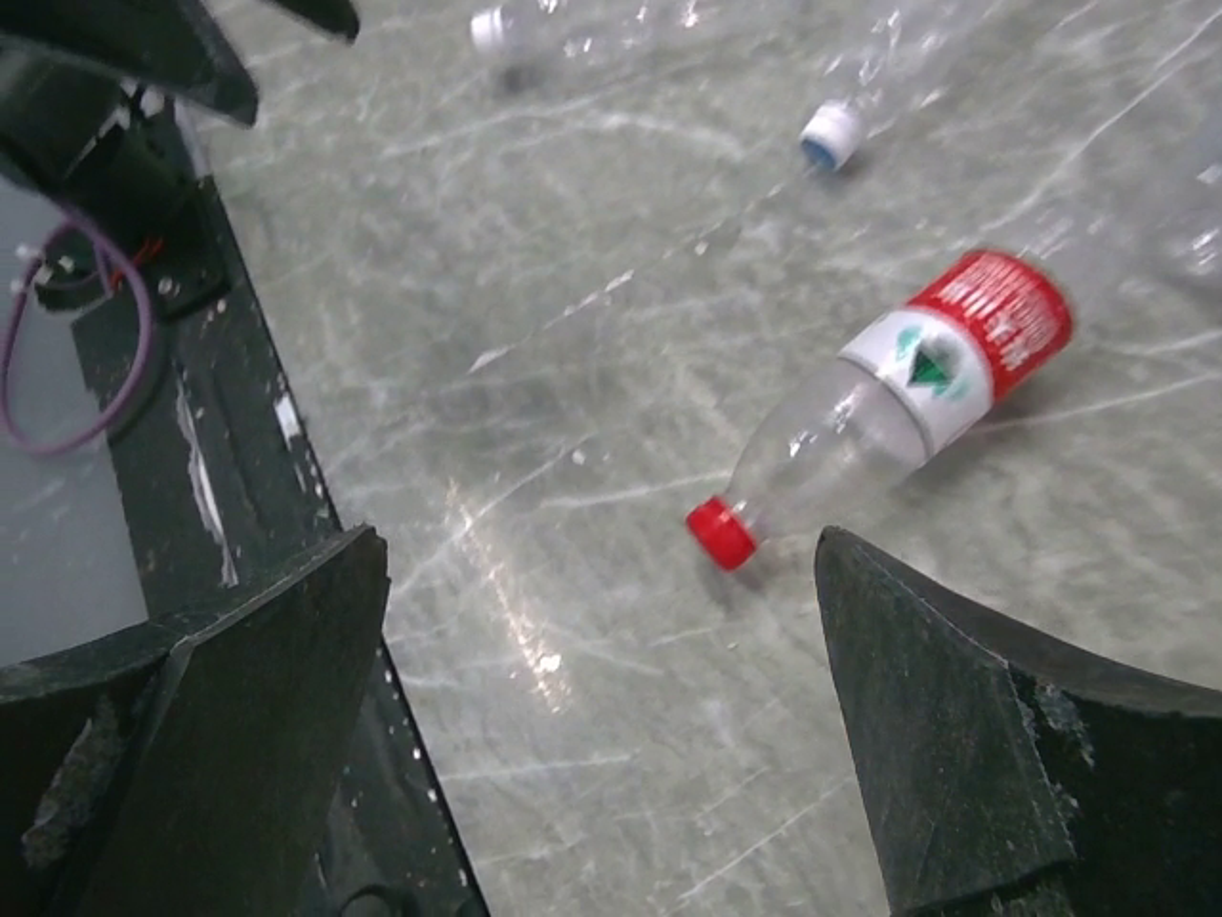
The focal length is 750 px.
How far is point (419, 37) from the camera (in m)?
0.56
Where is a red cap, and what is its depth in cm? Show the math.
Position in the image: (718, 530)
Edge pixels: (697, 506), (745, 560)
Span in pixels = √((745 - 697)² + (560 - 506)²) = 72 px
Actual span ≈ 3.1 cm
Distance = focal length · actual span / span in pixels = 750 · 3.1 / 72 = 32.3 cm
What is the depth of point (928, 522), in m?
0.35
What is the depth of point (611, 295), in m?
0.43
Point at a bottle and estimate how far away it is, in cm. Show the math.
Position in the image: (927, 371)
Edge pixels: (860, 333), (950, 441)
Span in pixels = √((950 - 860)² + (441 - 333)²) = 141 px
Actual span ≈ 6.1 cm
Distance = focal length · actual span / span in pixels = 750 · 6.1 / 141 = 32.4 cm
